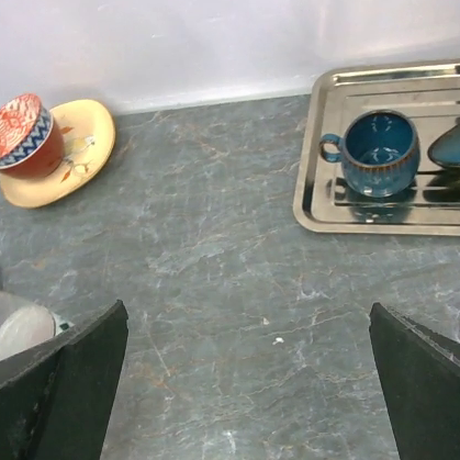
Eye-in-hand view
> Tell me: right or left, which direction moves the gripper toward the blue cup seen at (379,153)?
right
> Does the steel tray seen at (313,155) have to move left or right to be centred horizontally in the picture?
left
